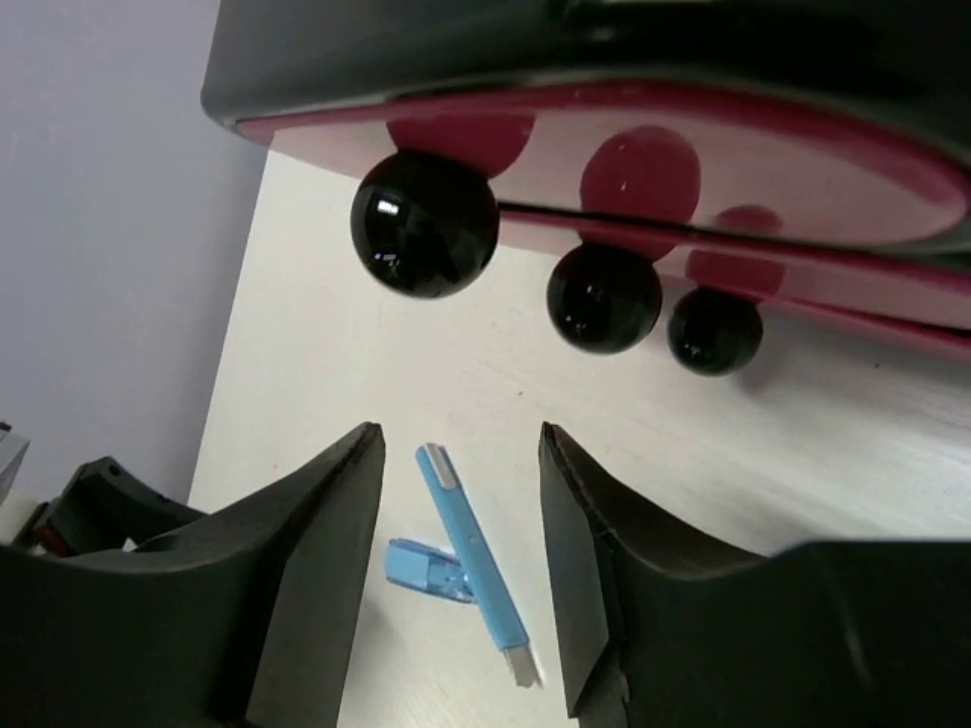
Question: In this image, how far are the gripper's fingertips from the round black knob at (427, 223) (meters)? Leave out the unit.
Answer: 0.06

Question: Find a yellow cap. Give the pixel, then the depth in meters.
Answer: not in frame

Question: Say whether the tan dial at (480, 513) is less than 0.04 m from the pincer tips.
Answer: not in view

